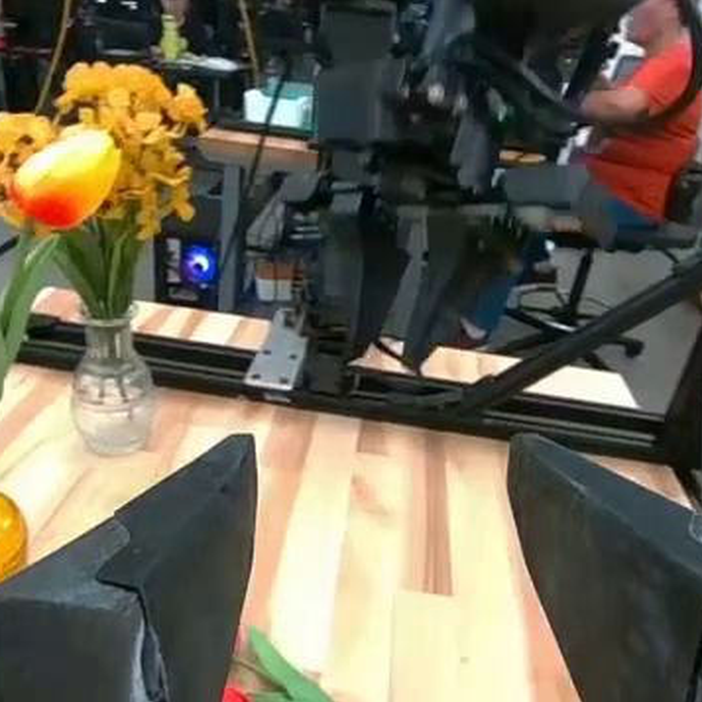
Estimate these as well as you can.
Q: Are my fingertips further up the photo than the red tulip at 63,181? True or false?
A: false
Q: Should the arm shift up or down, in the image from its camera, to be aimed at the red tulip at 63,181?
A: up
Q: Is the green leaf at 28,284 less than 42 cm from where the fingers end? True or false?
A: true
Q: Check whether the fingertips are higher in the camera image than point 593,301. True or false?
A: false
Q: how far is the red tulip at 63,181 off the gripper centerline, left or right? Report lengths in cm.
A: left 11.8 cm
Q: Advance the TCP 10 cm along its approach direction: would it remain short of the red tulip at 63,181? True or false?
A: true
